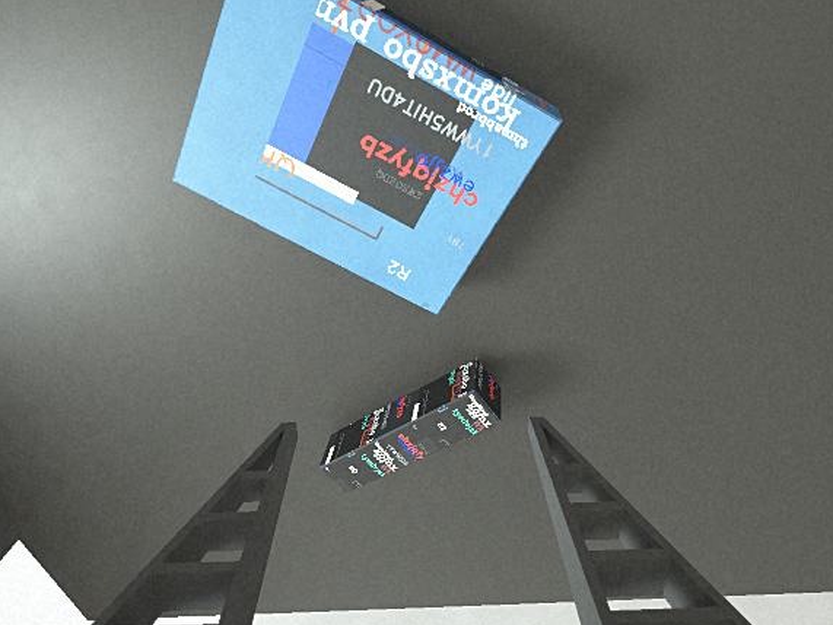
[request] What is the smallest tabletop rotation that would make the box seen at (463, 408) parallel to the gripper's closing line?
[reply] 37°
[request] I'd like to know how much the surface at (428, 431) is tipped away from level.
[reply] 0°
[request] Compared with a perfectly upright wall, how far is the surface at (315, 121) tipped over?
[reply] 90°
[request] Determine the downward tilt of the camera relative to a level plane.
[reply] 57°
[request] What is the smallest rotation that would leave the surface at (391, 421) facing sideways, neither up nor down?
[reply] 0°
